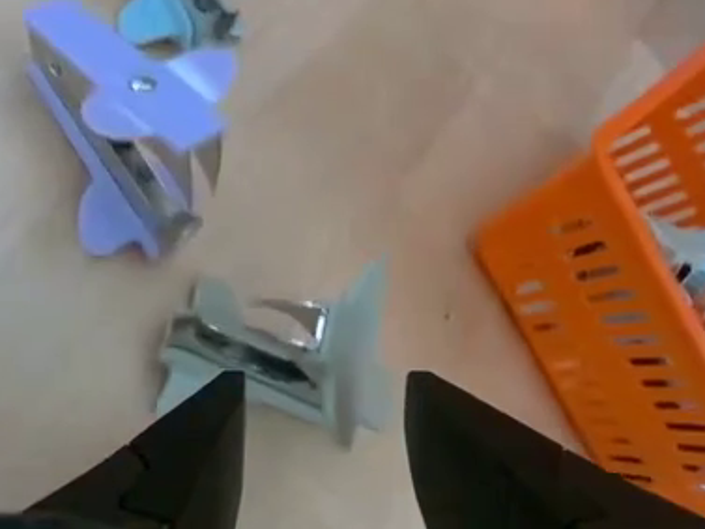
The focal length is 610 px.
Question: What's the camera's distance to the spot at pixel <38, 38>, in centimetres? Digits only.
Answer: 12

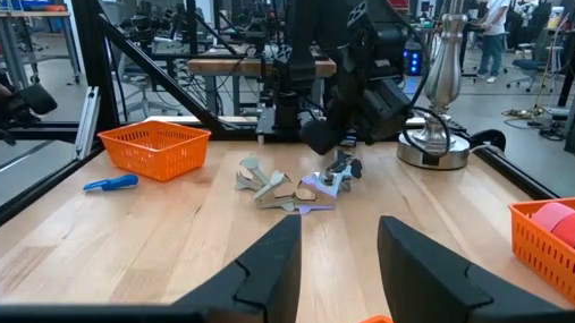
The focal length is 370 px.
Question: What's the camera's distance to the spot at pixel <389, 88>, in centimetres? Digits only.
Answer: 53

